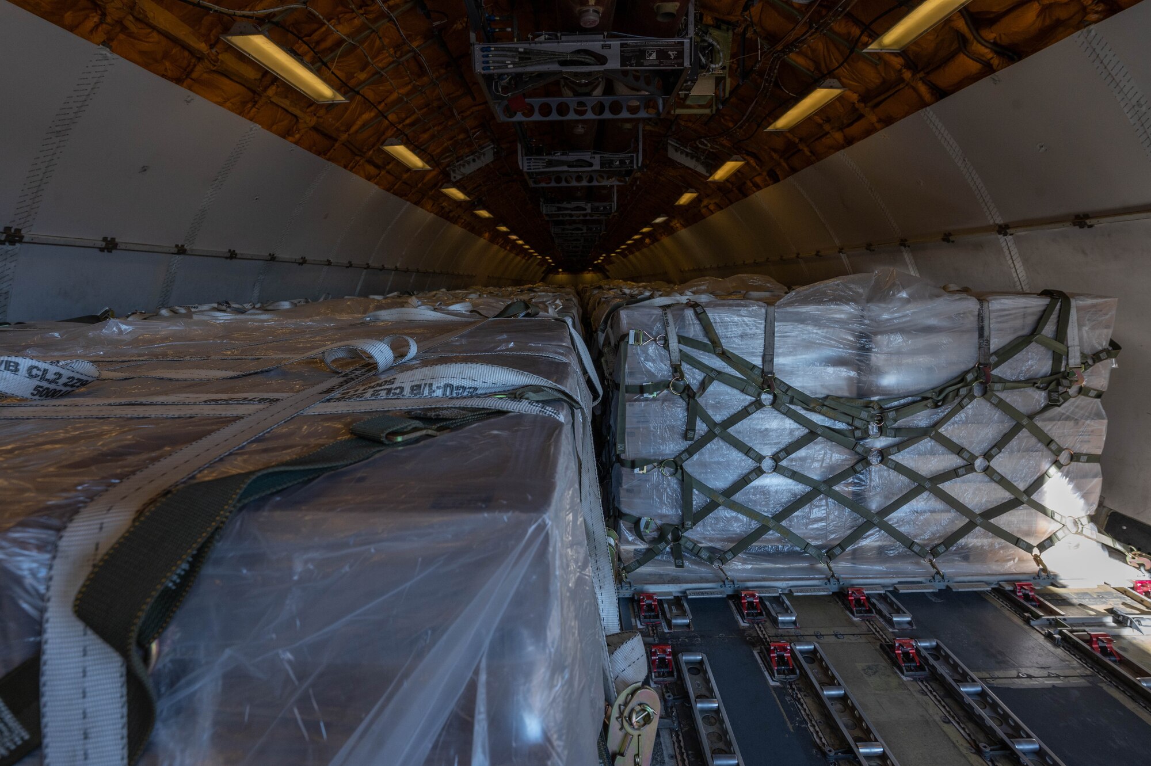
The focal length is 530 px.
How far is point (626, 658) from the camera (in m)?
1.353
